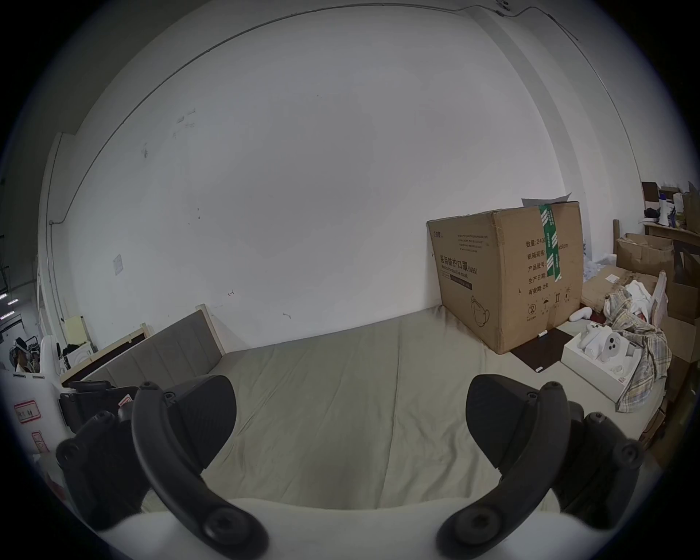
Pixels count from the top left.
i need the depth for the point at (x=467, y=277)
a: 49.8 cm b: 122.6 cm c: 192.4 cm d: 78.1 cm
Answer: d: 78.1 cm
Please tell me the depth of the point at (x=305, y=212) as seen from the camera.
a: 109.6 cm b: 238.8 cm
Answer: a: 109.6 cm
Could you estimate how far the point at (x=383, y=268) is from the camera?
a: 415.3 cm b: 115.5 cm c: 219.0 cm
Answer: b: 115.5 cm
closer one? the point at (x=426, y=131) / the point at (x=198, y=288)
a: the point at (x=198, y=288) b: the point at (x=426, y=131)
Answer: b: the point at (x=426, y=131)
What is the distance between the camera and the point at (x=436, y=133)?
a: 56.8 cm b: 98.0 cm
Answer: b: 98.0 cm
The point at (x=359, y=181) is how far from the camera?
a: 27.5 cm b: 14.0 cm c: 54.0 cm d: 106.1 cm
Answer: d: 106.1 cm
